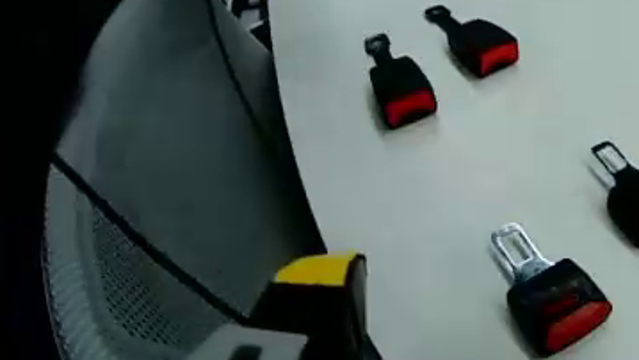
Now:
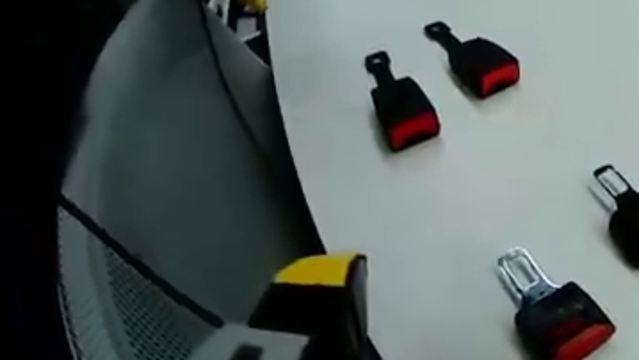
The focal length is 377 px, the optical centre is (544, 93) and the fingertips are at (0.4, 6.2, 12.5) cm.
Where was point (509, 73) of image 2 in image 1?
[508, 53]
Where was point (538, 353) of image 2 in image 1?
[531, 333]
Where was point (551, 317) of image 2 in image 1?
[545, 295]
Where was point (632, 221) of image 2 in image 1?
[631, 199]
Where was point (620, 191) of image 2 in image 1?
[618, 168]
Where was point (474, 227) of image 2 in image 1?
[468, 204]
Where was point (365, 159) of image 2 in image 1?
[362, 138]
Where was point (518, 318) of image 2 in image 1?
[511, 296]
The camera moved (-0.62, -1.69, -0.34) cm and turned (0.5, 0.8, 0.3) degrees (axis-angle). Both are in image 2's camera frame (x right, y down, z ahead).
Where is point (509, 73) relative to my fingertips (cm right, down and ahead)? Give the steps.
Same point in image 1: (508, 53)
Lens distortion: small
Without the rotation = (508, 53) rotated by (-0.5, -0.8, -0.3) degrees = (503, 56)
Disparity in y = 56 − 73 = -17 px
Pixels from centre = 56 − 93 = -37 px
Depth = (focal length × move down − pixels from centre × move ahead) ÷ disparity = (377 × (-1.69) − (-37) × (-0.34)) ÷ (-17) = (-637.13 − 12.58) ÷ (-17) = -649.71 ÷ (-17) = 38.2 cm
Right of the camera = (x − centre x) × depth ÷ focal length = (509 − 544) × 38.2 ÷ 377 = -3.5 cm
Down from the camera = (y − centre y) × depth ÷ focal length = (73 − 93) × 38.2 ÷ 377 = -2.0 cm
Offset = (right, down, depth) − fingertips = (-3.5, -2.0, 38.2) − (0.4, 6.2, 12.5) = (-3.9, -8.2, 25.7) cm
Between the fingers? no
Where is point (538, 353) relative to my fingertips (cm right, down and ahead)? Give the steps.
Same point in image 1: (531, 333)
Lens distortion: too large to triangulate
Estimated depth ≈ 18.8 cm
Right of the camera ≈ -0.4 cm
Down from the camera ≈ 15.7 cm
Offset = (right, down, depth) − fingertips = (-0.4, 15.7, 18.8) − (0.4, 6.2, 12.5) = (-0.8, 9.5, 6.3) cm
Between the fingers? no
